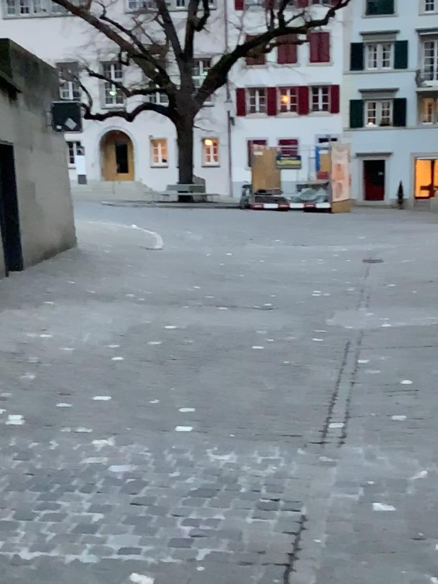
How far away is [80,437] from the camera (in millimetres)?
4835

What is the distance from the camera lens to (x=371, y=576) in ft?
9.99

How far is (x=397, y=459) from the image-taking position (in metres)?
4.32

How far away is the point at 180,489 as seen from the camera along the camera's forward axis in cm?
401

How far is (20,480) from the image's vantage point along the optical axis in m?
4.16
